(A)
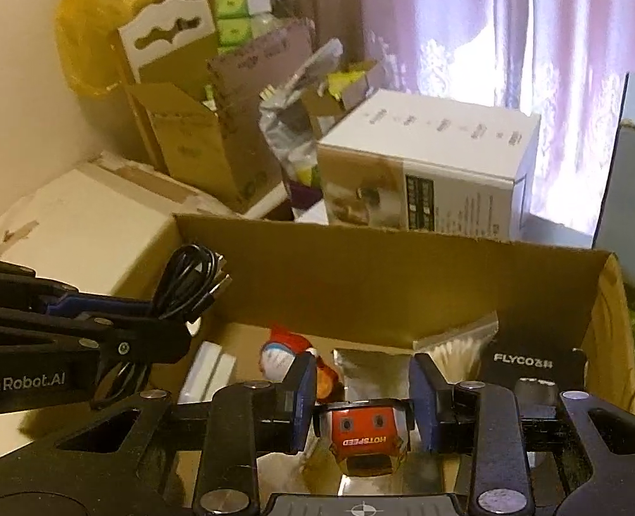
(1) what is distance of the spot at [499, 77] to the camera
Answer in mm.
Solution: 1237 millimetres
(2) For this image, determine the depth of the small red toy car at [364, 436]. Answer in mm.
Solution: 118 millimetres
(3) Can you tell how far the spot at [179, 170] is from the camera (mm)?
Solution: 1220 millimetres
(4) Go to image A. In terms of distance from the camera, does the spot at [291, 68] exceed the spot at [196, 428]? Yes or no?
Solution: yes
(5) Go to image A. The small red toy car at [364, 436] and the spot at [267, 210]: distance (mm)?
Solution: 1047 millimetres
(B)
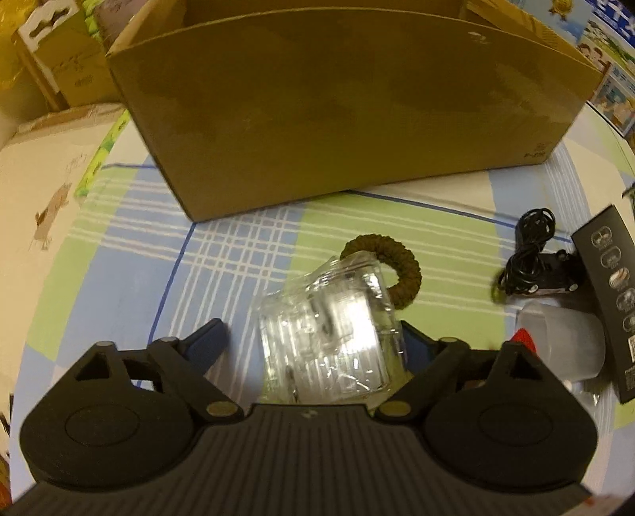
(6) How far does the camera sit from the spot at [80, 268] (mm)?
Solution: 172 millimetres
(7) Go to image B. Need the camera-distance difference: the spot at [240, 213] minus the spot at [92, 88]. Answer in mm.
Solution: -466 millimetres
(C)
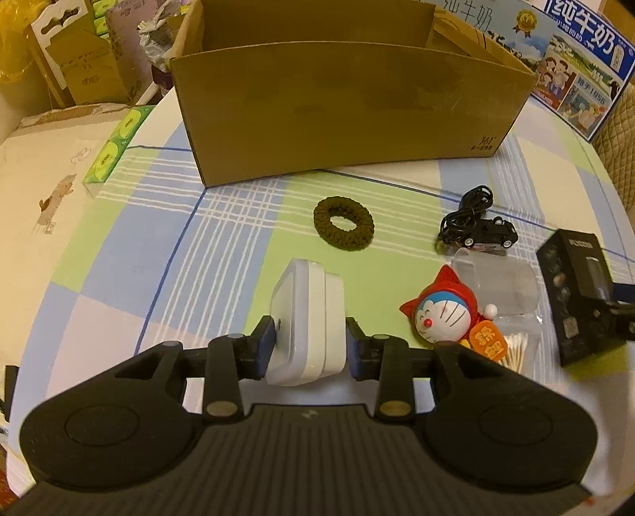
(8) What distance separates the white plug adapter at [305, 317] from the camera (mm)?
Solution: 128 millimetres
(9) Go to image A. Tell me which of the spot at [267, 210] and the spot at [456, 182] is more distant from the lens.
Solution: the spot at [267, 210]
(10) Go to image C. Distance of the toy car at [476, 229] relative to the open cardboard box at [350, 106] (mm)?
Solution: 147 millimetres
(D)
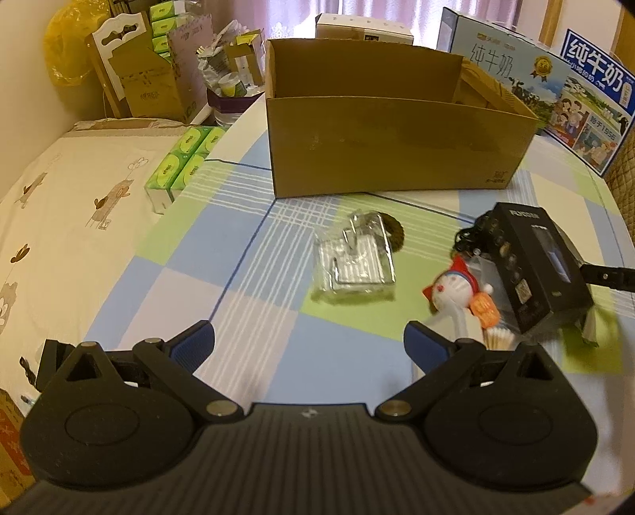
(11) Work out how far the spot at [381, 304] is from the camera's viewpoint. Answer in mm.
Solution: 265 millimetres
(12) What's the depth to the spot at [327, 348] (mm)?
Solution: 240 millimetres
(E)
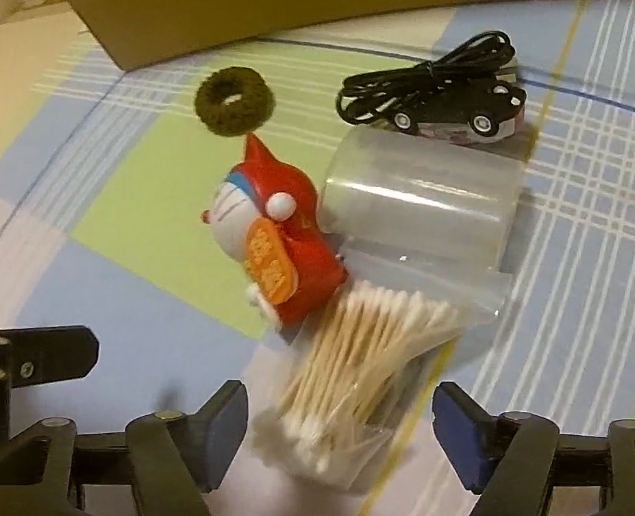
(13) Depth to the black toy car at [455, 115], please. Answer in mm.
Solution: 213 millimetres
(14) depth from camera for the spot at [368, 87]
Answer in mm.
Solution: 225 millimetres
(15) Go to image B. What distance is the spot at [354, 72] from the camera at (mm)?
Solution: 113 millimetres
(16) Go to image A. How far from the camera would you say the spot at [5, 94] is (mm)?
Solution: 1178 millimetres
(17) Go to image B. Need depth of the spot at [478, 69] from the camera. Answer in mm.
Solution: 117 millimetres
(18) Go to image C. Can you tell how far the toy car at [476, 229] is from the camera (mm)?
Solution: 228 millimetres
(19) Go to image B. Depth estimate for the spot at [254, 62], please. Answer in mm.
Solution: 98 millimetres
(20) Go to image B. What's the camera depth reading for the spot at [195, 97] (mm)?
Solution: 105 millimetres
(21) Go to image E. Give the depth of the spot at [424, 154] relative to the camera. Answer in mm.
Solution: 202 millimetres
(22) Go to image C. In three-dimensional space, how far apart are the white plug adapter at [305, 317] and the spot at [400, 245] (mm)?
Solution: 138 millimetres
